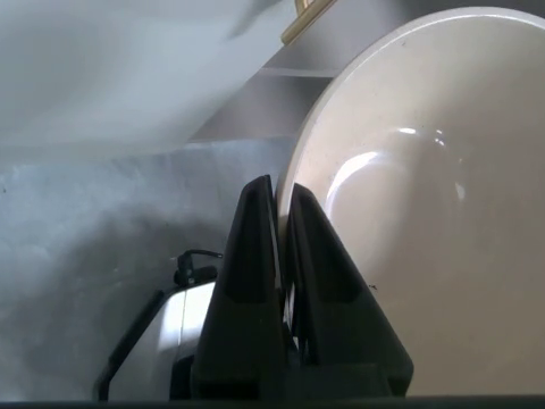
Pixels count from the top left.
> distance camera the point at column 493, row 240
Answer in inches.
7.0 inches.
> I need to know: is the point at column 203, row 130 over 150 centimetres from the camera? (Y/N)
N.
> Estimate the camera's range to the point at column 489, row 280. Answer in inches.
7.0 inches.
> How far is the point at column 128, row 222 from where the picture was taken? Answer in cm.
71.9 centimetres.
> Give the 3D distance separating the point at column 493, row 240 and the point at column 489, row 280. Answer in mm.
19 millimetres.
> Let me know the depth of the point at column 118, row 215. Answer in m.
0.710 metres.
